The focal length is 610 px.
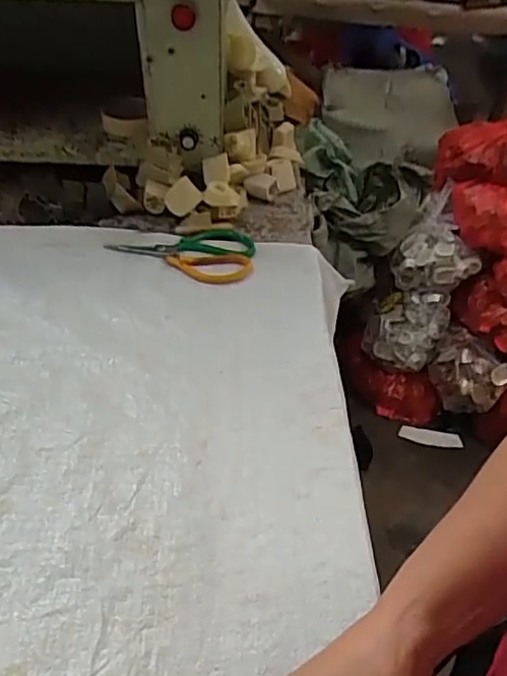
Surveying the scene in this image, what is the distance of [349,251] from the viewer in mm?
1467

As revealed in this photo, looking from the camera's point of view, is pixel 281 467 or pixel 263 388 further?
pixel 263 388

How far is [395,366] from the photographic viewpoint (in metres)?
1.541

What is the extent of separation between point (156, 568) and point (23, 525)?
0.422ft

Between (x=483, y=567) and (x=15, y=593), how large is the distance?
38.3 cm

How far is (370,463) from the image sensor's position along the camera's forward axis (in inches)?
57.83

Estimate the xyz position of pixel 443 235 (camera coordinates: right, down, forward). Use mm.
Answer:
(459, -244, 1509)

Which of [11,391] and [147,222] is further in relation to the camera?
[147,222]

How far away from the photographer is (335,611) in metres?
0.495

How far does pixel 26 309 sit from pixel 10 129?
35.4cm

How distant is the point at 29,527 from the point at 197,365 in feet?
0.813

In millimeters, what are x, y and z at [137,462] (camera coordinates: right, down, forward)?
(-114, 122, 592)

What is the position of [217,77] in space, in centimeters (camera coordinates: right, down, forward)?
(-4.6, -33.4, 83.3)

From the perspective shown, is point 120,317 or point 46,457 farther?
point 120,317

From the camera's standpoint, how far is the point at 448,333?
152.2 centimetres

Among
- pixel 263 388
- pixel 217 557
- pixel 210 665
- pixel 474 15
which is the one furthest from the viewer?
pixel 474 15

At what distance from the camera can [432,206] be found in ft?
5.072

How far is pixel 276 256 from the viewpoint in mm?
832

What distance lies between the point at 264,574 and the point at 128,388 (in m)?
0.253

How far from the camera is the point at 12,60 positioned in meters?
0.901

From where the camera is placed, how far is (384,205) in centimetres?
149.4

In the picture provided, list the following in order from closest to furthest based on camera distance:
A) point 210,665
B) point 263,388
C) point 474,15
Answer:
point 210,665
point 263,388
point 474,15

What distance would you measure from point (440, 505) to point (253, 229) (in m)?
0.879
